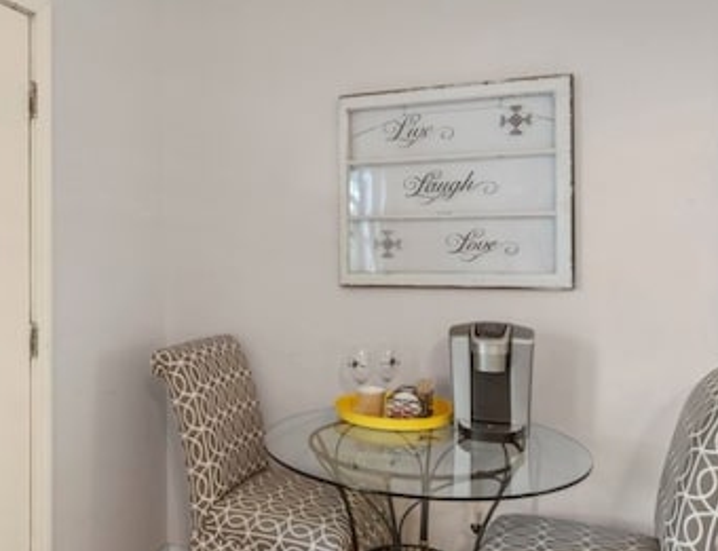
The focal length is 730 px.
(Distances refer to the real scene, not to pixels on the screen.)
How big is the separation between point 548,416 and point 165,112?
71.7 inches

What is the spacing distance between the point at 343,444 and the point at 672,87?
58.5 inches

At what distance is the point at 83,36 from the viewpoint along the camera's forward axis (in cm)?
235

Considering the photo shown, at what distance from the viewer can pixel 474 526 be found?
7.92 feet

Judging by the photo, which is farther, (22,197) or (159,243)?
(159,243)

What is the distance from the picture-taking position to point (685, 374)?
2.40m

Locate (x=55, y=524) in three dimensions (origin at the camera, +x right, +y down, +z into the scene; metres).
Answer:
(-0.97, 0.80, 2.18)

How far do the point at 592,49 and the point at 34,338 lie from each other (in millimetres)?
1974

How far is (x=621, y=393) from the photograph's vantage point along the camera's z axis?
2.45 meters

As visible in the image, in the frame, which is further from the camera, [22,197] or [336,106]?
[336,106]

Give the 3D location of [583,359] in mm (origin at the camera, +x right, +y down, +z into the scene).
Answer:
(713, 279, 2482)

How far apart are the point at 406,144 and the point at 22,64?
130 cm

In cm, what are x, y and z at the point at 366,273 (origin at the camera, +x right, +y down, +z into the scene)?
(2, 0, 267)

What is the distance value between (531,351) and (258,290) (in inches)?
41.3

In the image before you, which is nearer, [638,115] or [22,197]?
[22,197]

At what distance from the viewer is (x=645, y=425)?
2.43m

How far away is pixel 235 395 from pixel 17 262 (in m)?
0.88

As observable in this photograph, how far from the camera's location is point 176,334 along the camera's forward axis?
9.37 feet

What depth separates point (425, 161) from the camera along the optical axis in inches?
103

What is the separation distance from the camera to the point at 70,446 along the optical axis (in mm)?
2255

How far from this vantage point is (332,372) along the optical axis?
8.88 ft
